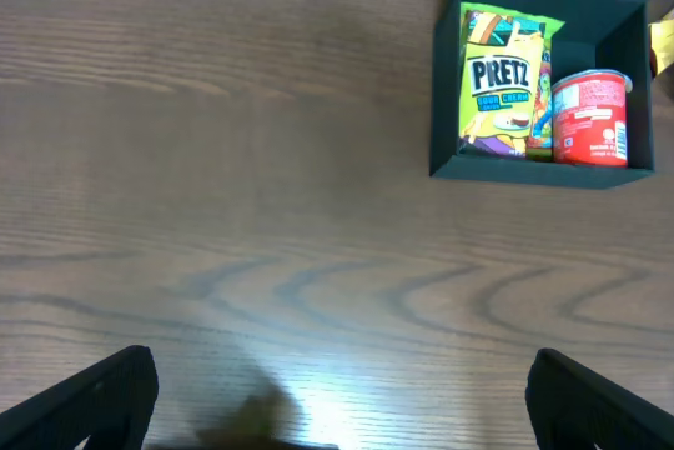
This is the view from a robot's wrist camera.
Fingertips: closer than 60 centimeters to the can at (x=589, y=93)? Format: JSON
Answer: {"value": true}
